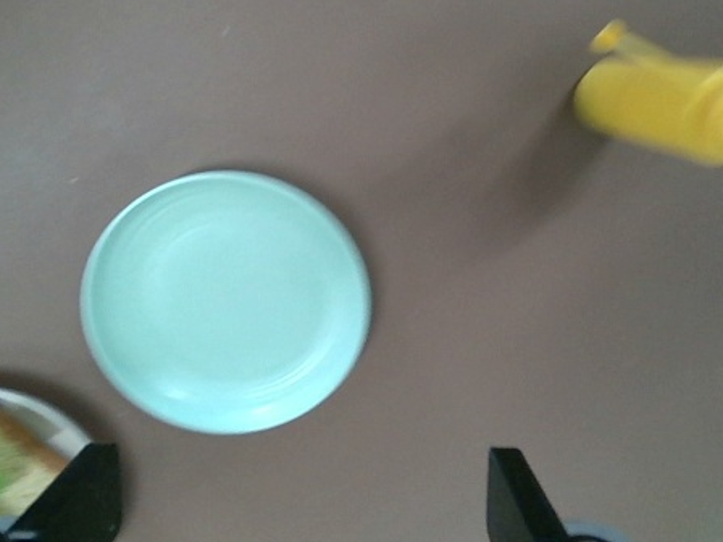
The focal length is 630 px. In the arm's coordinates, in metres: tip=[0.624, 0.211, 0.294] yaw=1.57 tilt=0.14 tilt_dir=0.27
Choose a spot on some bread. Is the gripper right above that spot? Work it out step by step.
Bread: at (16, 452)
Spot straight below the gripper: (317, 218)
Offset right in the picture ~ -0.232 m
Offset up in the picture ~ -0.178 m
Picture right, in the arm's axes = (cos(yaw), sin(yaw)) = (cos(1.57), sin(1.57)) = (0.001, 1.000)
Picture up, in the arm's axes = (-sin(yaw), cos(yaw)) = (-1.000, 0.001)
Move = offset right * picture right + offset up * picture up = -0.232 * (0.001, 1.000) + (-0.178) * (-1.000, 0.001) = (0.178, -0.232) m
Goal = tip + move = (0.624, 0.211) + (0.178, -0.232) = (0.802, -0.021) m
Length of the move = sqrt(0.178**2 + (-0.232)**2) = 0.292 m
Lined up (within 0.02 m)? 0.292 >= 0.02, so no
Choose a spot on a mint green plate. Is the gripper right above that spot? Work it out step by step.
Mint green plate: at (225, 299)
Spot straight below the gripper: (317, 218)
Offset right in the picture ~ -0.069 m
Offset up in the picture ~ -0.064 m
Picture right, in the arm's axes = (cos(yaw), sin(yaw)) = (cos(1.57), sin(1.57)) = (0.001, 1.000)
Picture up, in the arm's axes = (-sin(yaw), cos(yaw)) = (-1.000, 0.001)
Move = offset right * picture right + offset up * picture up = -0.069 * (0.001, 1.000) + (-0.064) * (-1.000, 0.001) = (0.064, -0.069) m
Goal = tip + move = (0.624, 0.211) + (0.064, -0.069) = (0.688, 0.142) m
Length of the move = sqrt(0.064**2 + (-0.069)**2) = 0.094 m
Lined up (within 0.02 m)? 0.094 >= 0.02, so no
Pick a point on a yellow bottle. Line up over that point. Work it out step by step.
Yellow bottle: at (706, 110)
Spot straight below the gripper: (317, 218)
Offset right in the picture ~ 0.193 m
Offset up in the picture ~ 0.080 m
Picture right, in the arm's axes = (cos(yaw), sin(yaw)) = (cos(1.57), sin(1.57)) = (0.001, 1.000)
Picture up, in the arm's axes = (-sin(yaw), cos(yaw)) = (-1.000, 0.001)
Move = offset right * picture right + offset up * picture up = 0.193 * (0.001, 1.000) + 0.080 * (-1.000, 0.001) = (-0.080, 0.193) m
Goal = tip + move = (0.624, 0.211) + (-0.080, 0.193) = (0.544, 0.404) m
Length of the move = sqrt((-0.080)**2 + 0.193**2) = 0.209 m
Lined up already (within 0.02 m)? 0.209 >= 0.02, so no
